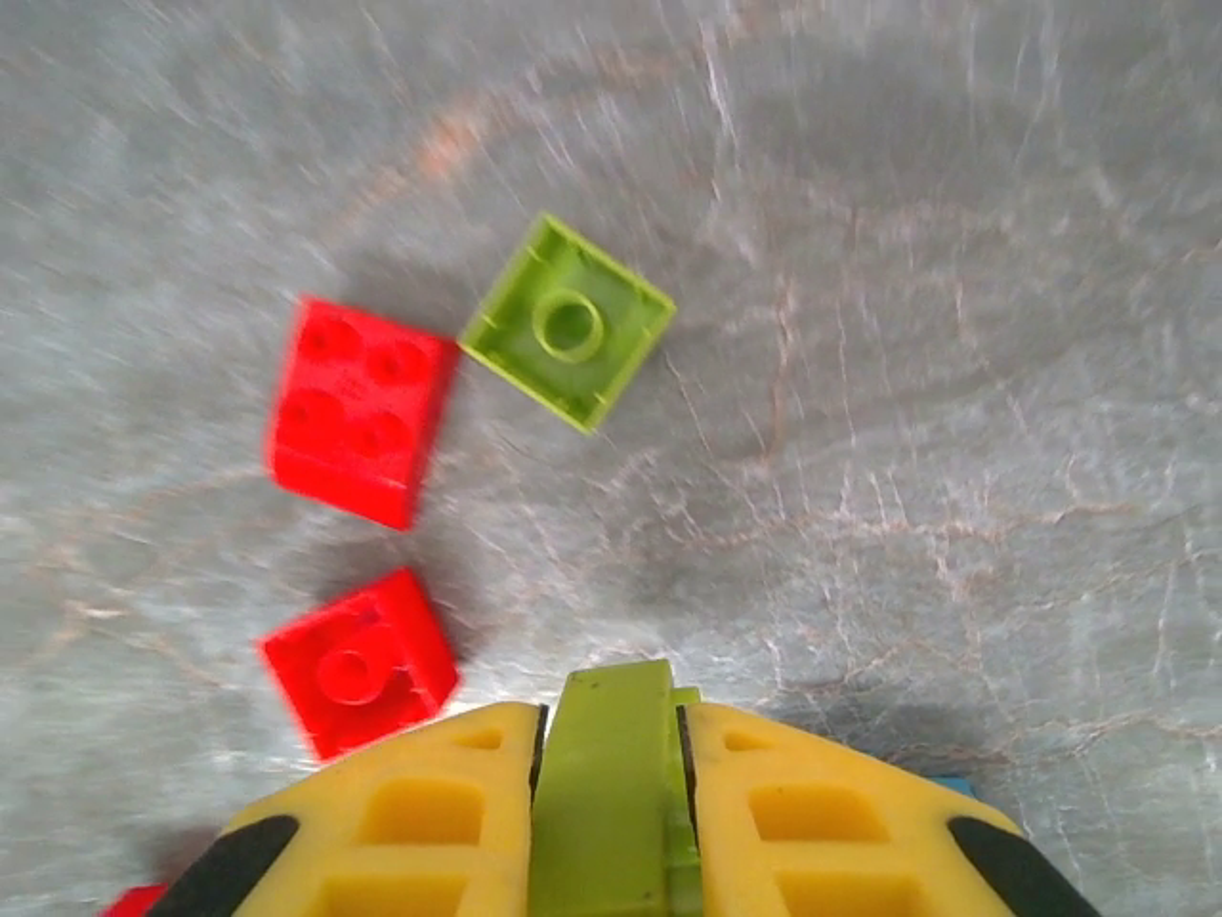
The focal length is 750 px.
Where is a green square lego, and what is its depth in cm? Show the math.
Pixel: (569, 323)
Edge pixels: (501, 278), (635, 369)
Apparent size = sqrt((635 - 501)^2 + (369 - 278)^2) = 162 px
Physical size ≈ 3.2 cm
Depth = focal length * physical size / apparent size = 750 * 3.2 / 162 = 14.8 cm
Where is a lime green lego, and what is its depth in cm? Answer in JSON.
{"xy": [613, 839], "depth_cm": 6.8}
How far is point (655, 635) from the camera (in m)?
0.180
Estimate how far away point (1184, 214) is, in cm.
15.8
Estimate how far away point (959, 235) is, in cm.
16.2
